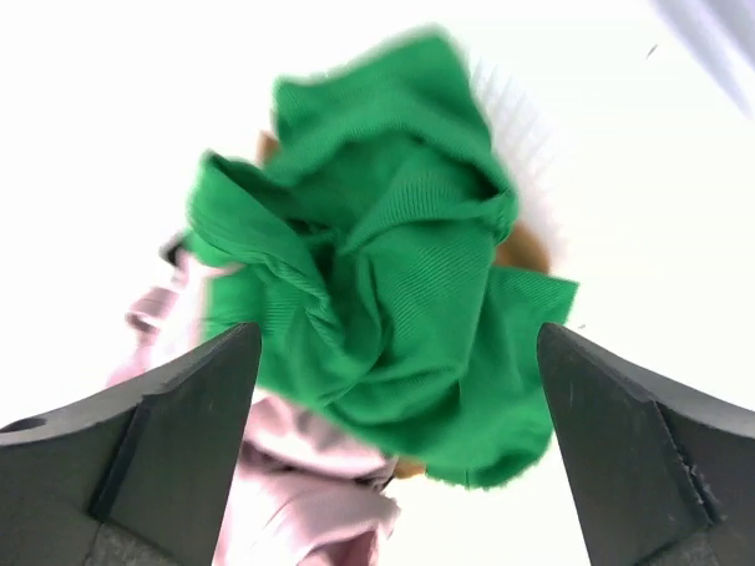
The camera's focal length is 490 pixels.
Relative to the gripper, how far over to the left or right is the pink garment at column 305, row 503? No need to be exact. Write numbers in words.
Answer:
left by forty-five millimetres
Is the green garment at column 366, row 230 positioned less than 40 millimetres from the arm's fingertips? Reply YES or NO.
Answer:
NO
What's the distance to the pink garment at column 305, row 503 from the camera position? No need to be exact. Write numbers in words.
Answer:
two hundred thirty millimetres
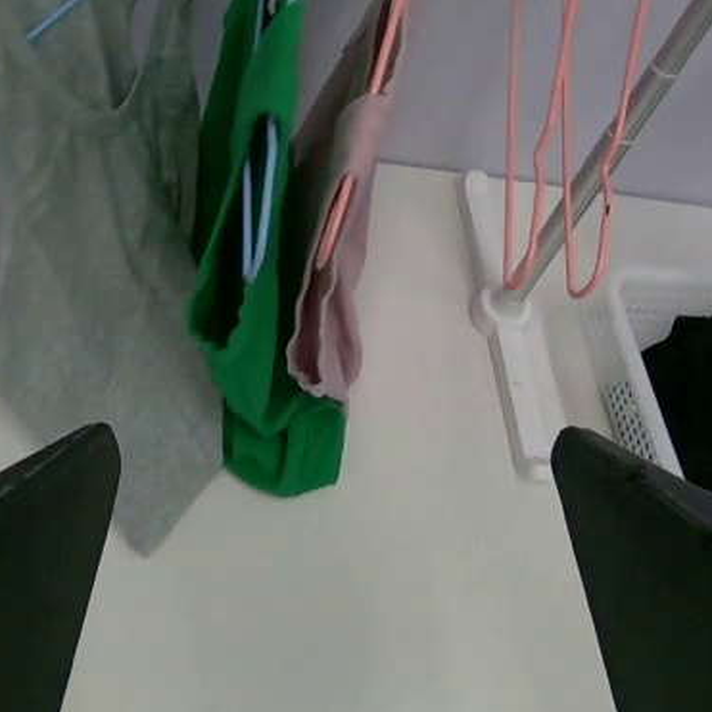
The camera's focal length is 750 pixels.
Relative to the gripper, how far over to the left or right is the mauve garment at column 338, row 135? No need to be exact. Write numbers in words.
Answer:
left by six millimetres
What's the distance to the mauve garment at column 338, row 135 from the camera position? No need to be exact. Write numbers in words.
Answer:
three hundred seventy-nine millimetres
